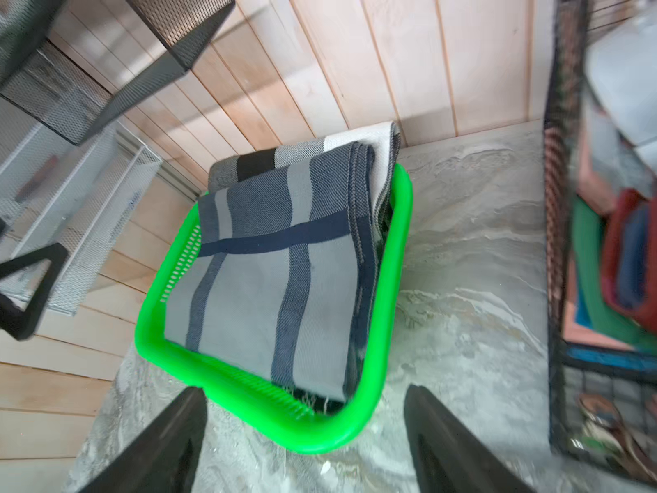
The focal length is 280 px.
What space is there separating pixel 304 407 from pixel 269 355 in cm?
5.3

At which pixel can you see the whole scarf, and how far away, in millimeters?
(270, 277), 302 millimeters

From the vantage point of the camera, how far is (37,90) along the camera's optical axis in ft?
1.23

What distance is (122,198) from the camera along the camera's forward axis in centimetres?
51.7

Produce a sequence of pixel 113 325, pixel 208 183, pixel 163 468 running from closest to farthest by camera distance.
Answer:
1. pixel 163 468
2. pixel 208 183
3. pixel 113 325

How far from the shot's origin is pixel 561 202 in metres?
0.18

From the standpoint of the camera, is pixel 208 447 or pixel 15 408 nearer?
pixel 208 447

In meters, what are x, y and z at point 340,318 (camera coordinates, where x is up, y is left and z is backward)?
(-0.057, -0.009, -0.234)

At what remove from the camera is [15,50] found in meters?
0.32

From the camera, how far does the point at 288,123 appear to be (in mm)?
483

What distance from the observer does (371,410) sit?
20.0cm

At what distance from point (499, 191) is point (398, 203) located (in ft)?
0.46

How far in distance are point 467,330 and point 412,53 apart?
302 millimetres

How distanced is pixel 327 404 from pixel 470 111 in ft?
1.23

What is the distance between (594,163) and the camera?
6.98 inches

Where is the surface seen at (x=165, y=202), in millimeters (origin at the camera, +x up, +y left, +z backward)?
(97, 393, -634)

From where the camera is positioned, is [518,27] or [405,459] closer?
[405,459]

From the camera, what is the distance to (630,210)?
0.17 m
